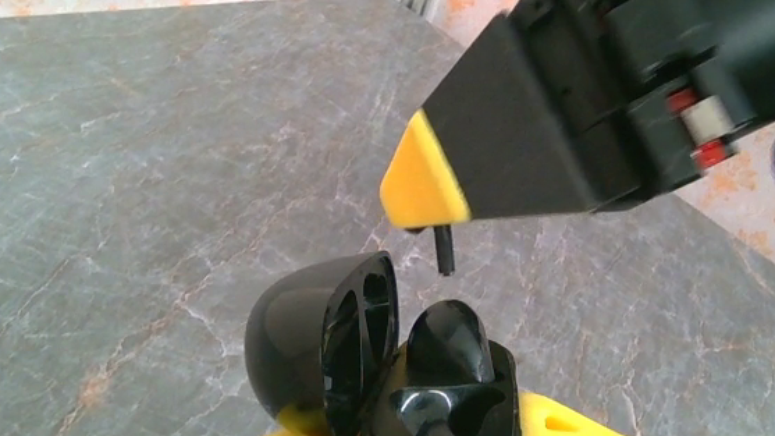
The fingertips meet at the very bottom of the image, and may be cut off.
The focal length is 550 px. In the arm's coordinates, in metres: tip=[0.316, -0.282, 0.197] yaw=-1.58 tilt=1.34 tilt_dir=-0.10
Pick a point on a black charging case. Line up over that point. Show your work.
Black charging case: pixel (438, 429)
Going straight down, the gripper lands at: (435, 432)
Offset right in the picture ≈ -0.005 m
Offset up in the picture ≈ -0.008 m
Picture right, in the arm's axes = (cos(yaw), sin(yaw)) = (cos(-1.58), sin(-1.58)) = (-0.009, -1.000)
Picture up, in the arm's axes = (-sin(yaw), cos(yaw)) = (1.000, -0.009)
Move = offset right × picture right + offset up × picture up = -0.005 × (-0.009, -1.000) + (-0.008) × (1.000, -0.009) = (-0.008, 0.005) m
Goal = tip + move = (0.316, -0.282) + (-0.008, 0.005) = (0.308, -0.277) m
Distance to move = √((-0.008)² + 0.005²) = 0.009 m
Already lined up (within 0.02 m)? 0.009 < 0.02, so yes
